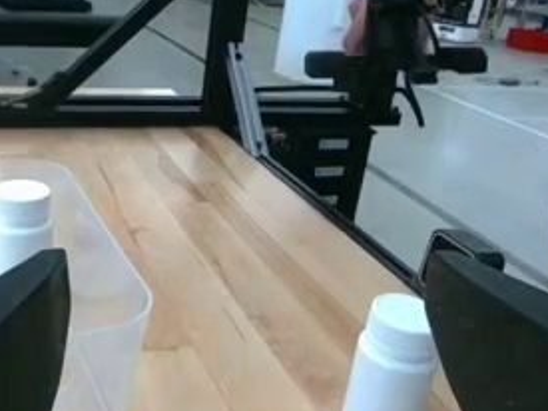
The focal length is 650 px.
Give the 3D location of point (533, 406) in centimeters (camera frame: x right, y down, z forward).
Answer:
(3.1, 2.4, 8.4)

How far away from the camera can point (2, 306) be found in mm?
79

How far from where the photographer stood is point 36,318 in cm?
8.5

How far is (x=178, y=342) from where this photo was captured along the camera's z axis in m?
0.330

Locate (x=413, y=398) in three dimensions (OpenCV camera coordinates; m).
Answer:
(0.060, 0.084, 0.300)

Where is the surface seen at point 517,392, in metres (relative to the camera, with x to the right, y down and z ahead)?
(0.030, 0.023, 0.087)

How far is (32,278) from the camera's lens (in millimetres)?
89

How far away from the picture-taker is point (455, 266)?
0.334ft

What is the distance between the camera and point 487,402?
9.3cm

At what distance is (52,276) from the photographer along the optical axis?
3.64 inches

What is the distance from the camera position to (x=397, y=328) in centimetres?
29.1

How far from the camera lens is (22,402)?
0.082 metres
